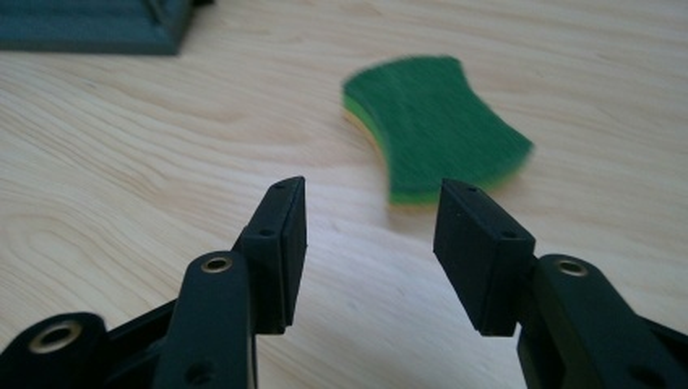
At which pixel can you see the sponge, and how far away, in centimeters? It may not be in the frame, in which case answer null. 438,122, 18.6 cm
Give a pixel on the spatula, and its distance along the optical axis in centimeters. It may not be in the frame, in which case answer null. null
